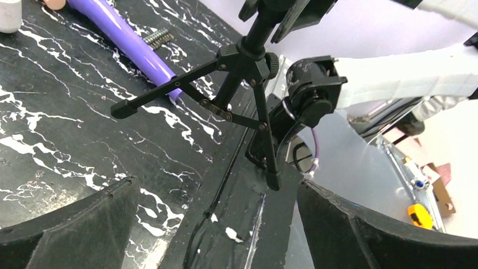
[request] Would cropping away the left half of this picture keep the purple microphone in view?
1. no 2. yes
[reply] 1
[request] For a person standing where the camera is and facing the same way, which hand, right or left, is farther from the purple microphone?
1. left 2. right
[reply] 2
